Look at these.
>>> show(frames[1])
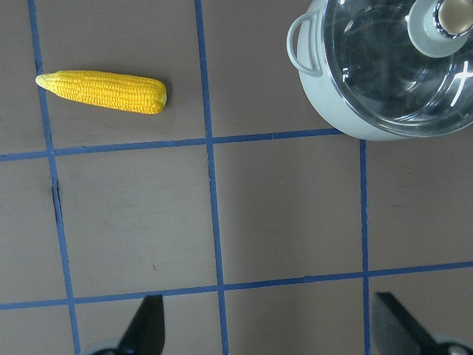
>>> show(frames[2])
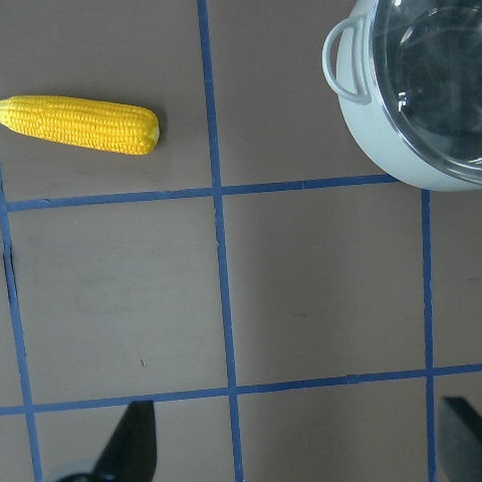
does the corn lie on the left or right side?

left

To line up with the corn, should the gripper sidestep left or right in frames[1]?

left

